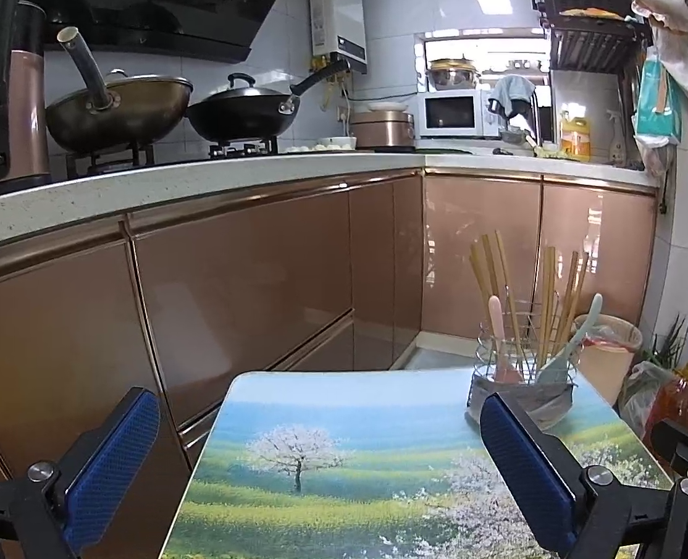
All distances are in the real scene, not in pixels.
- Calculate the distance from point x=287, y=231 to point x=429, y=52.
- 168.8 centimetres
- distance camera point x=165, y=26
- 83.3 centimetres
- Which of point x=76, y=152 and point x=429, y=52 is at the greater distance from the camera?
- Point x=429, y=52
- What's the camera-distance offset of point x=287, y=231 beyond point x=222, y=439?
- 24.0 centimetres
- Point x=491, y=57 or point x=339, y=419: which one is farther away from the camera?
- Point x=491, y=57
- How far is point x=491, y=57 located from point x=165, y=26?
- 160.7 centimetres
